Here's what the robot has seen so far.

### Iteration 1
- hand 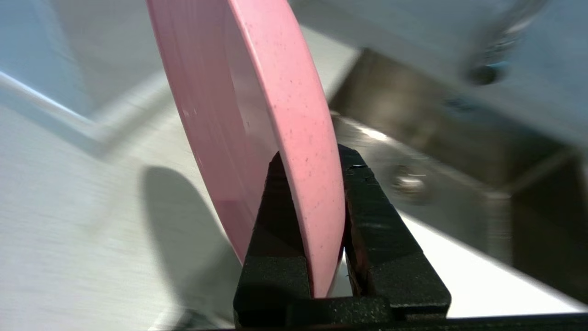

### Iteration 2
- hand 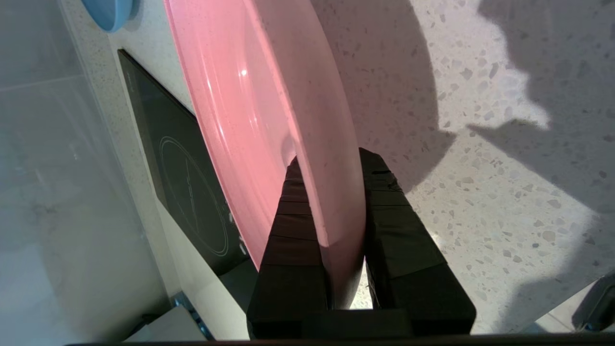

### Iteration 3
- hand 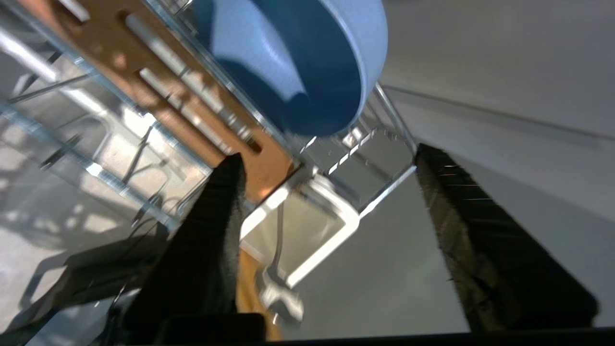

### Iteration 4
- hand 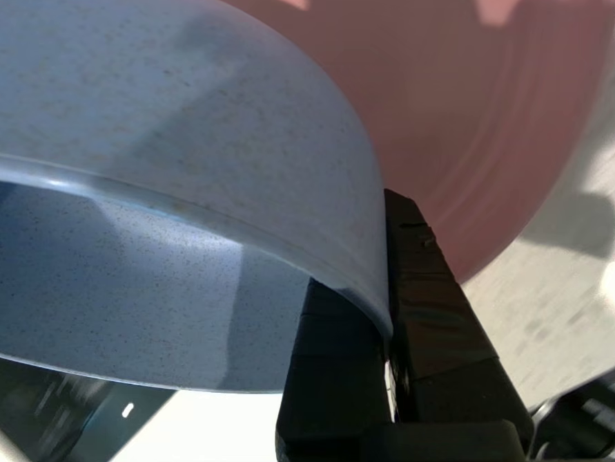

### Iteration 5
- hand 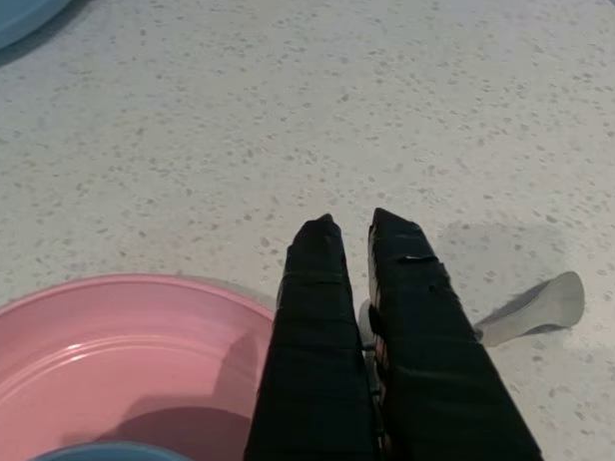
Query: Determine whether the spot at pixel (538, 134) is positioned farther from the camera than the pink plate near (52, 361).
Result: Yes
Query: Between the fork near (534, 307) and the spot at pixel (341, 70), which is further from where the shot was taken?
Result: The spot at pixel (341, 70)
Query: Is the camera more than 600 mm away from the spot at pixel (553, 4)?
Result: No
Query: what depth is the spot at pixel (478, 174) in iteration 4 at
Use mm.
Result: ~136 mm
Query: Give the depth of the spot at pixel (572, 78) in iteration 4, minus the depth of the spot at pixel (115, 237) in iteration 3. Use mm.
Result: -694 mm
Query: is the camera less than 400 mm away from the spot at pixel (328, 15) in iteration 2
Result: Yes
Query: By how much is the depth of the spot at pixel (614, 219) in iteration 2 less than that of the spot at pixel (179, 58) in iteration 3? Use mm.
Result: 61 mm
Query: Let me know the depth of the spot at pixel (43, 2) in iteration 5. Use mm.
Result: ~327 mm
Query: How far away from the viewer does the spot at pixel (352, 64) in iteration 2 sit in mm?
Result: ~165 mm
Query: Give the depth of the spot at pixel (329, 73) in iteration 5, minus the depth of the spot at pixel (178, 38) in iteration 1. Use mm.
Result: 152 mm
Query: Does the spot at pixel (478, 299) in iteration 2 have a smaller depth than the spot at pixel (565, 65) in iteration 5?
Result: Yes
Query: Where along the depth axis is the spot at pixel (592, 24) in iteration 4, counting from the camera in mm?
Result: ~107 mm
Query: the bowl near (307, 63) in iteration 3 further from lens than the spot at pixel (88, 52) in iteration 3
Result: Yes
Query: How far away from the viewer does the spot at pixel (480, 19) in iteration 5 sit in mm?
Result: ~340 mm
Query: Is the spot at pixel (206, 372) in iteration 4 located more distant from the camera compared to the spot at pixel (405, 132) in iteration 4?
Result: Yes
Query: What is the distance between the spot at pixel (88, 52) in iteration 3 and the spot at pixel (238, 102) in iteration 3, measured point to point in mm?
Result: ~79 mm
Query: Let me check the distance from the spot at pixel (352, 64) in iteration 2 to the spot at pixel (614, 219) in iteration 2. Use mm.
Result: ~126 mm
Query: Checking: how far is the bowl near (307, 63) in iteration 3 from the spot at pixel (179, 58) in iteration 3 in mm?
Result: ~77 mm
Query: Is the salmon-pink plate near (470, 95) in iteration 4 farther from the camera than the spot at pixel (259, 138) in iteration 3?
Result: No
